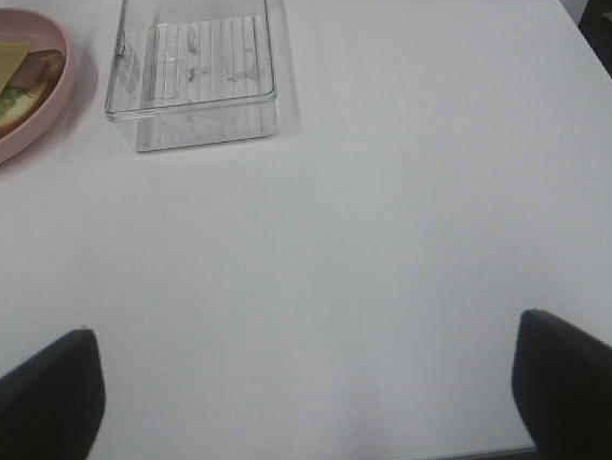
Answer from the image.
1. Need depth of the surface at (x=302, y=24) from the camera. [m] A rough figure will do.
Around 0.52 meters.
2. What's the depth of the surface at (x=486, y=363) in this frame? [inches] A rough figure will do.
Around 13 inches.
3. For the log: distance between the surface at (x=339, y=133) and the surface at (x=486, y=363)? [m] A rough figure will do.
Around 0.21 meters.
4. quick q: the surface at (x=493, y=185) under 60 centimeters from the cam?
Yes.
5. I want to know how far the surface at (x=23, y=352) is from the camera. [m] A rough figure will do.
Around 0.35 meters.
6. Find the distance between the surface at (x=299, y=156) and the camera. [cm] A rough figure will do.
Around 43 centimeters.
